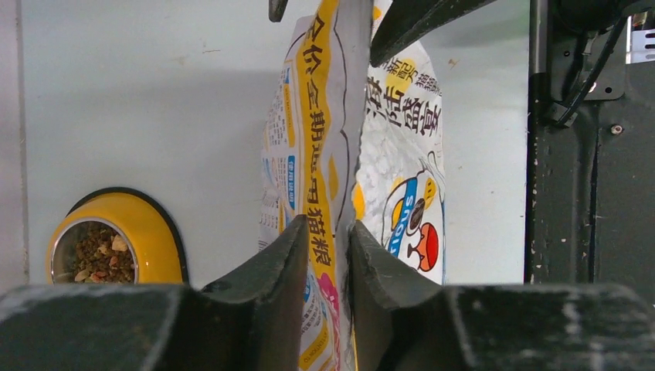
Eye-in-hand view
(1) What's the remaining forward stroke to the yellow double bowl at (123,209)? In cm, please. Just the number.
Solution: 17.9
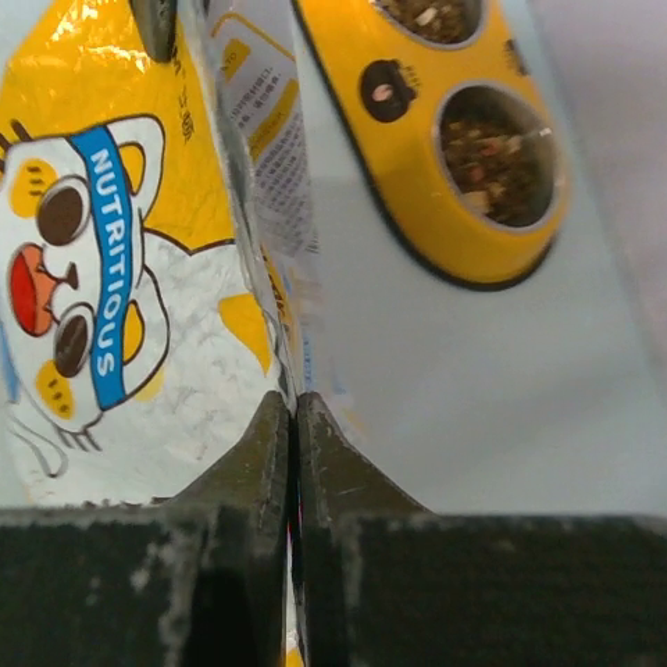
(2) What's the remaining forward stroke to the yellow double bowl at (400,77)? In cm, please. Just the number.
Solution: 38.5
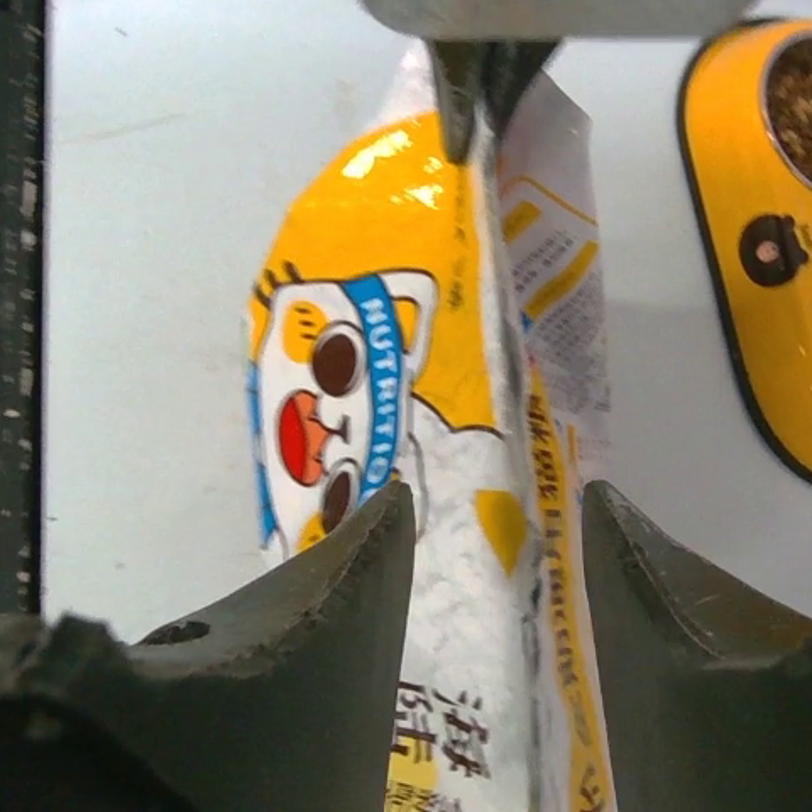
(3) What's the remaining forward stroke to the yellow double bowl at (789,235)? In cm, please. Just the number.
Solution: 32.2
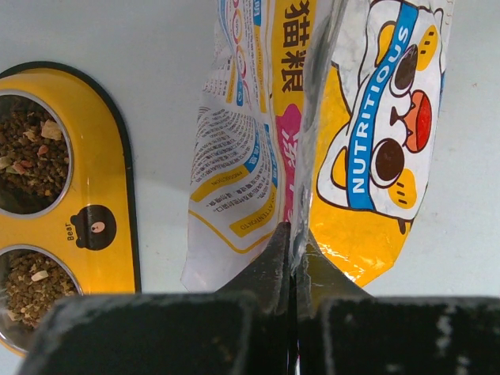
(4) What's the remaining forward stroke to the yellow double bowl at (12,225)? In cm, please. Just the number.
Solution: 13.2
